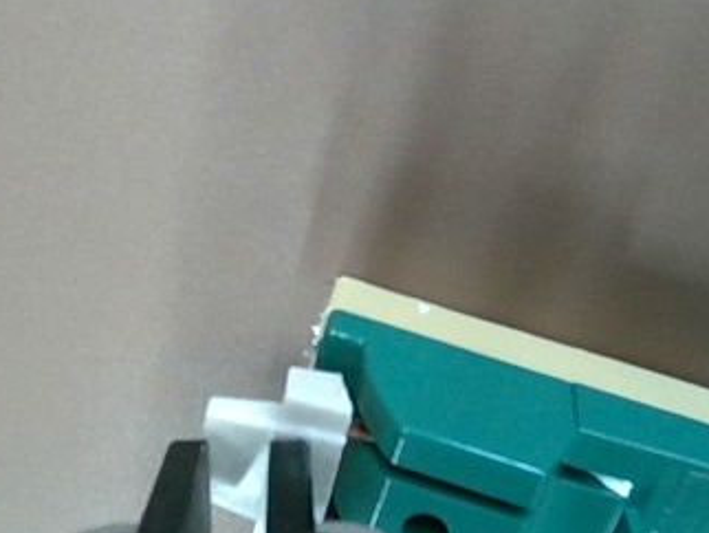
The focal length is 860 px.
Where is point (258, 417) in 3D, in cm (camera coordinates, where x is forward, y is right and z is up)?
(16.1, -1.8, -2.8)

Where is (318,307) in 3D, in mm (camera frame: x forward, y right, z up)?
(193, -9, -9)

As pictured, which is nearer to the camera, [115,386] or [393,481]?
[393,481]

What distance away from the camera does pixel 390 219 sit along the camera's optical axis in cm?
18.3

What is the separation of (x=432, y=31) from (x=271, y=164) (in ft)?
0.14

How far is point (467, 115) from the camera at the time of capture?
17.2 centimetres

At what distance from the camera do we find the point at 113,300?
20.0 cm

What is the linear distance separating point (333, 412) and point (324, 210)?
0.151ft

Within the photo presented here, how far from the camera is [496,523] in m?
0.16

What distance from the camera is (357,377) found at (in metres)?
0.17

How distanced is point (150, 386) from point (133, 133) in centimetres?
6.4

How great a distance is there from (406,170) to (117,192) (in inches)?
2.55

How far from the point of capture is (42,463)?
222 millimetres

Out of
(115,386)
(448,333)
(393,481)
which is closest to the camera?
(393,481)

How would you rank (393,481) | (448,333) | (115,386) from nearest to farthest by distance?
(393,481) < (448,333) < (115,386)

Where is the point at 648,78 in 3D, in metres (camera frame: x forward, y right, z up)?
(0.165, 0.056, 0.036)

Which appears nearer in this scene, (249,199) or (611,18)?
(611,18)

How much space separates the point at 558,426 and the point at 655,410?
0.080 ft

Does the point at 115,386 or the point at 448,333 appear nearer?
the point at 448,333

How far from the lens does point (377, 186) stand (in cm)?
18.0

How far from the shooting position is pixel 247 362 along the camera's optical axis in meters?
0.20

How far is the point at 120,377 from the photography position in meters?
0.21
